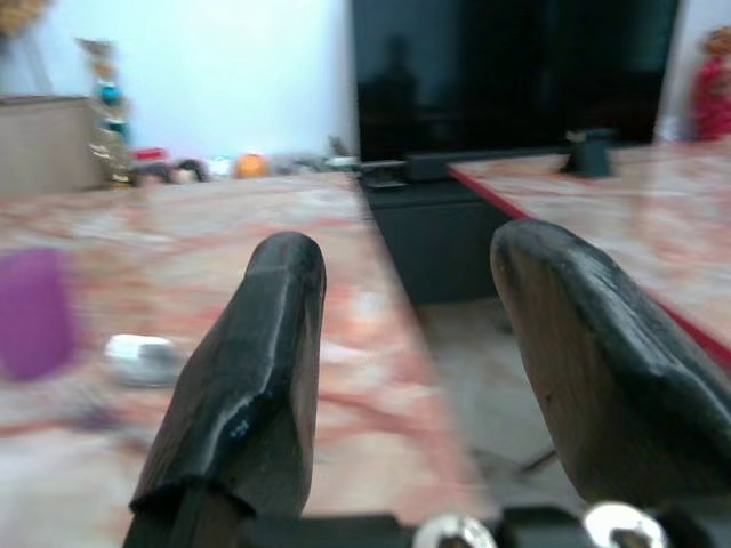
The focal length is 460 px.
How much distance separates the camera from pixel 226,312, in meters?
Somewhere near 0.070 m.
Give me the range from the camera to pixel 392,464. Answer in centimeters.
It's roughly 24.1 cm from the lens.
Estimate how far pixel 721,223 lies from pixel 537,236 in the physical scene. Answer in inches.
Somewhere around 23.2 in.
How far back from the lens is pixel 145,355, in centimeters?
Around 32.4 cm.
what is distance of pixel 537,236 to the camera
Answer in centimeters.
The depth is 8.5 cm.
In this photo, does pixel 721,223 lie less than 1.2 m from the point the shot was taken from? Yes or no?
Yes
